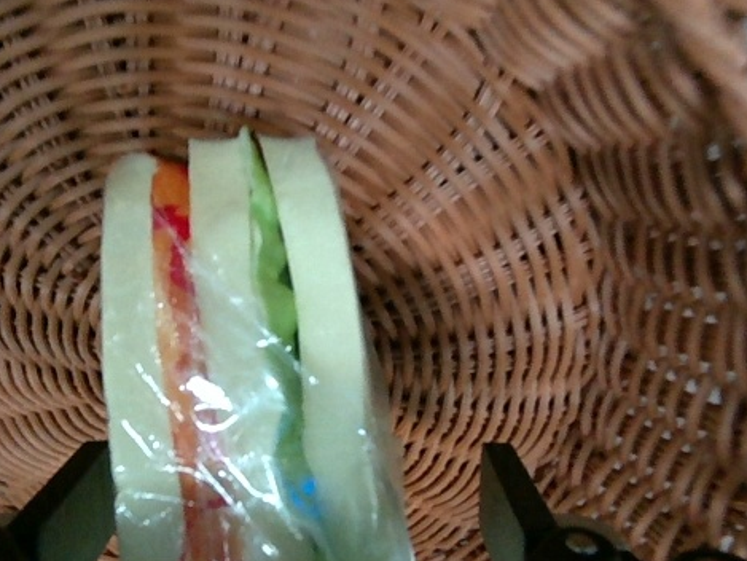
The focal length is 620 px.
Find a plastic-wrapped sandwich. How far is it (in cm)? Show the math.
Pixel: (242, 391)
Edges: (105, 399), (373, 374)
Span in pixels = sqrt((373 - 105)^2 + (399 - 374)^2) = 269 px
Real span: about 5.0 cm
Depth = focal length * real span / span in pixels = 620 * 5.0 / 269 = 11.5 cm
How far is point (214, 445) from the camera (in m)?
0.111
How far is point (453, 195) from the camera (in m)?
0.150
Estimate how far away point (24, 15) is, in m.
0.139
